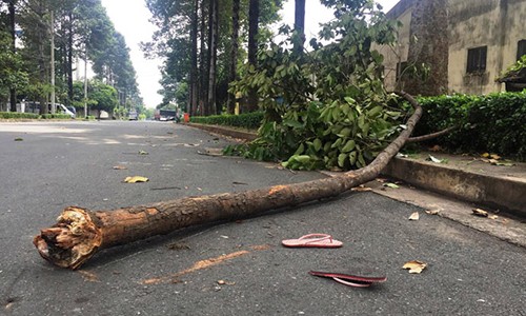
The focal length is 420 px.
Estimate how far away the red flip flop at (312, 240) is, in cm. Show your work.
Endpoints: (281, 242), (342, 242)
Physical span: about 37.3 cm
Span in pixels = 342 - 281 = 61 px
Distance from the camera = focal length * physical span / span in pixels = 420 * 37.3 / 61 = 256.8 cm
